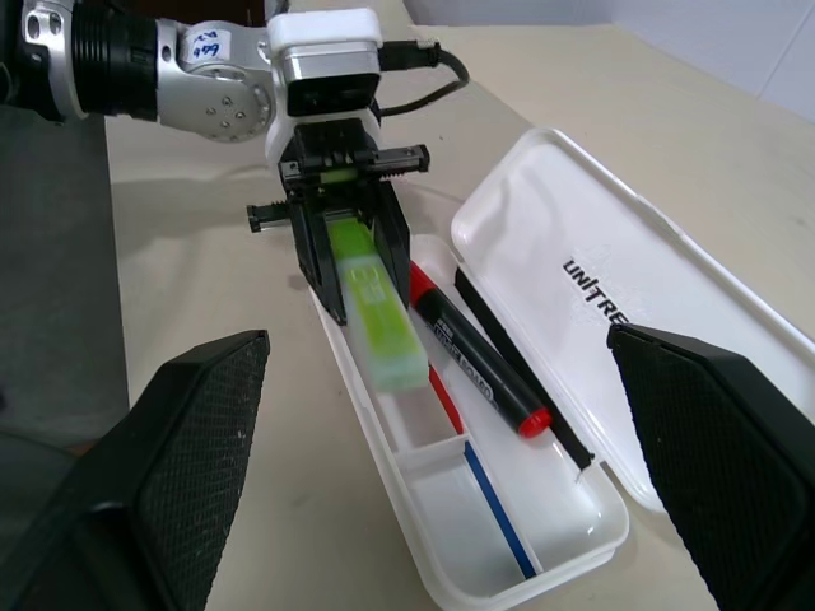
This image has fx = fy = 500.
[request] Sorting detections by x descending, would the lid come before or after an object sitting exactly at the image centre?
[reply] before
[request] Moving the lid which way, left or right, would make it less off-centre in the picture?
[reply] left
